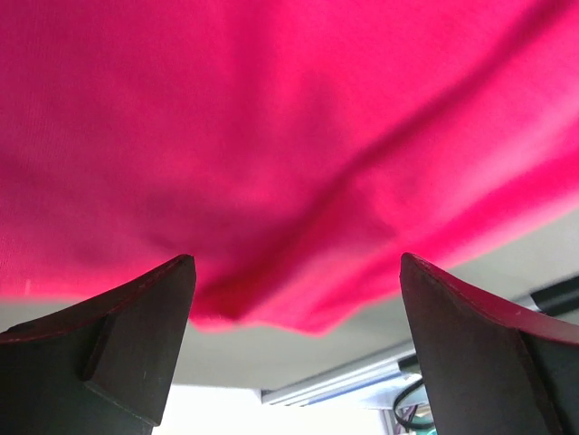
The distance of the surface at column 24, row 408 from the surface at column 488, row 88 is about 0.134 m.
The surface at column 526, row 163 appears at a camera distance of 0.132 m.
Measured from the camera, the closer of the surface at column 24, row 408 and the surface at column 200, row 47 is the surface at column 24, row 408.
